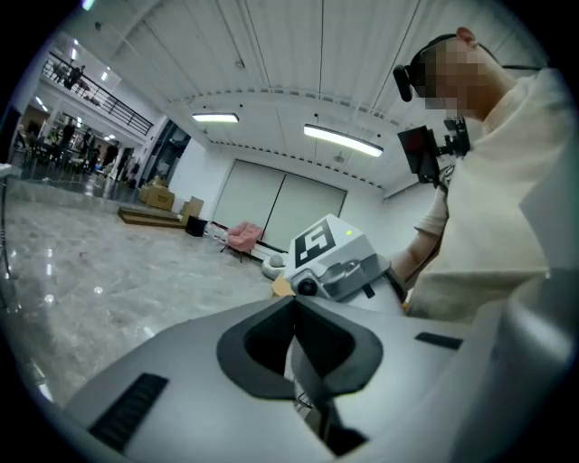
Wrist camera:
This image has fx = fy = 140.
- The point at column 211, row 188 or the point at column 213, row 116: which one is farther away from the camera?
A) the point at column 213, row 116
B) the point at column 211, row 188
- B
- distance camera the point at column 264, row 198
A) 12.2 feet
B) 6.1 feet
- A
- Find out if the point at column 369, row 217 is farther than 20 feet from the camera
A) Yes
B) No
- B
